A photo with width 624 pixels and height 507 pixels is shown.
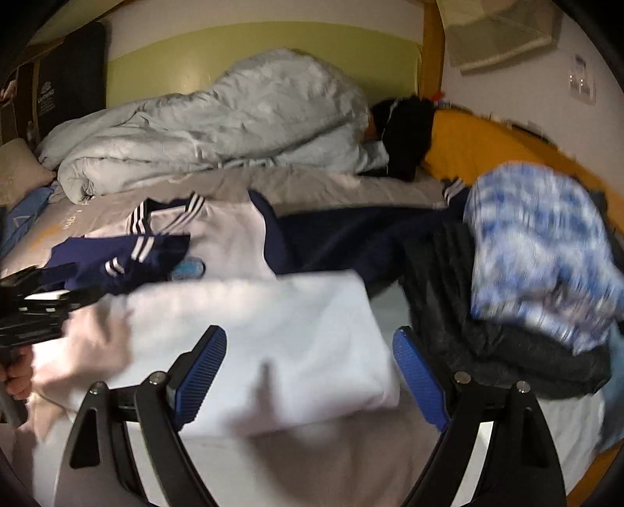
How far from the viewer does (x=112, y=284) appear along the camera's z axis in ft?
0.704

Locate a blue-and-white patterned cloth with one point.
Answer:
(538,241)

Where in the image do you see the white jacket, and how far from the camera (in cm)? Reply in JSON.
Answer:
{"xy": [273, 343], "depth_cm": 18.5}

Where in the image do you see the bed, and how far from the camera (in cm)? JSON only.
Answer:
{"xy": [227, 185], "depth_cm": 51.4}

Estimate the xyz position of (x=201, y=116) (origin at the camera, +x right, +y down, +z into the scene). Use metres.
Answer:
(-0.311, -0.421, 0.544)

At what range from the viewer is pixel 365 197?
0.476 metres

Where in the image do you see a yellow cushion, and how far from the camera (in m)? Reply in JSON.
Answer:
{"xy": [467, 148], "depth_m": 0.497}

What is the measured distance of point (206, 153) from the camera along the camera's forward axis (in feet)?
1.733

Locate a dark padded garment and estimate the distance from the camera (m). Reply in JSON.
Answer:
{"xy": [507, 343], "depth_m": 0.130}

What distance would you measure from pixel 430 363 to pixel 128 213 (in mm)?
607

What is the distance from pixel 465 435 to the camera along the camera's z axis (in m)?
0.042

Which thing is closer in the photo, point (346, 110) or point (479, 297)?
point (479, 297)

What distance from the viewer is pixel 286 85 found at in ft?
1.587

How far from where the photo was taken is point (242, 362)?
0.177 metres

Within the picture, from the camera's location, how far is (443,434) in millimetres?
47

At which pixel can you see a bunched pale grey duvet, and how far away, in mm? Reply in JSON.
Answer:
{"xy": [234, 129], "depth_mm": 511}

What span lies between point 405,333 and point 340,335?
79mm

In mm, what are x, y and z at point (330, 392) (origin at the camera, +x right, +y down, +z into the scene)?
(15, 91, 151)

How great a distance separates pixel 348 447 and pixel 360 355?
0.074 metres

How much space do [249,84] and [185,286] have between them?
1.888ft

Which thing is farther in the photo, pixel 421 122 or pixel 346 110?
pixel 421 122

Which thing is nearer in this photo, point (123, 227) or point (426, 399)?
point (426, 399)

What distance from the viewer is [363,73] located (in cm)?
76.2
